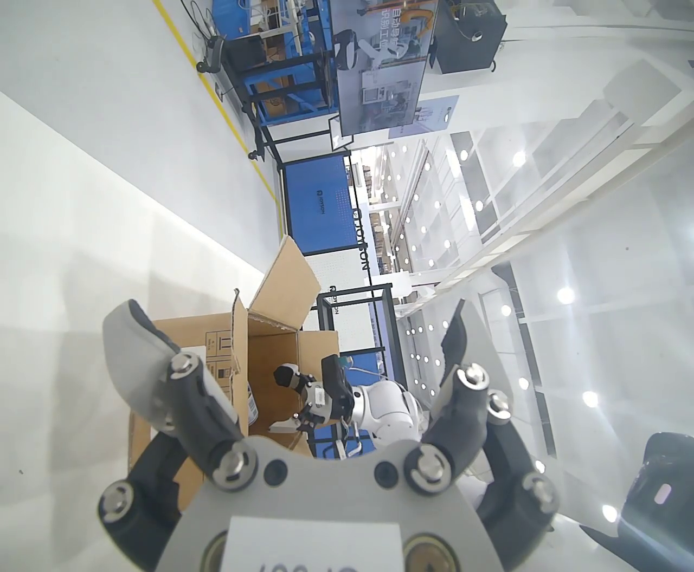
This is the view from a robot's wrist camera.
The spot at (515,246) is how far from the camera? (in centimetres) 500.8 centimetres
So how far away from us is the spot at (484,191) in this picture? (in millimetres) 5050 millimetres
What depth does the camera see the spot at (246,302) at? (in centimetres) 73.9 centimetres
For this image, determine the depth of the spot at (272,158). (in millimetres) 3594 millimetres
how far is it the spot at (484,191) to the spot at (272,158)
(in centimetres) 412.9 centimetres
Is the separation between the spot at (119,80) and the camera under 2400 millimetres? Yes
